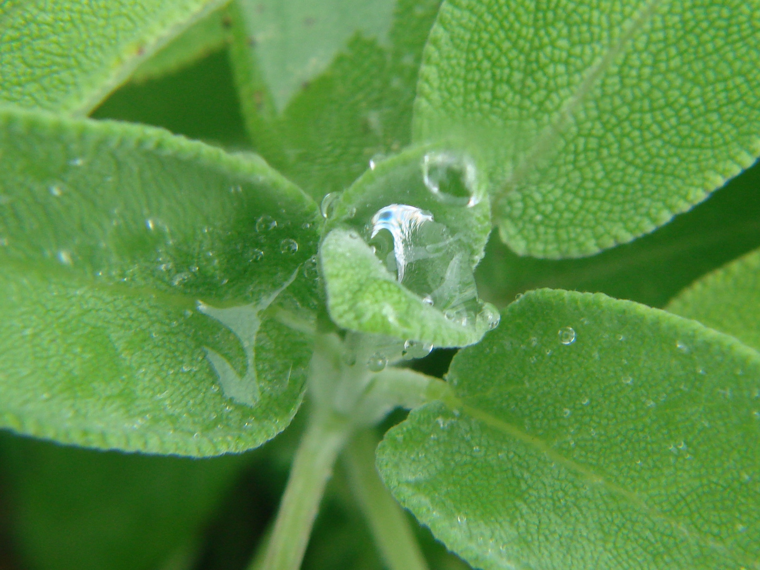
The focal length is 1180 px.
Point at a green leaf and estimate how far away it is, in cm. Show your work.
Location: (409, 249)
Edge pixels: (401, 338), (419, 149)
Apparent size = sqrt((419 - 401)**2 + (338 - 149)**2) = 190 px
True size ~ 1.4 cm
Depth = focal length * true size / apparent size = 1180 * 1.4 / 190 = 8.7 cm
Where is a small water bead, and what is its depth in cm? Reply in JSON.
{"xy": [450, 178], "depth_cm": 8.5}
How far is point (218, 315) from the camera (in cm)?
8.6
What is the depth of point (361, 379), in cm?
9.6
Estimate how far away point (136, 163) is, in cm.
7.8
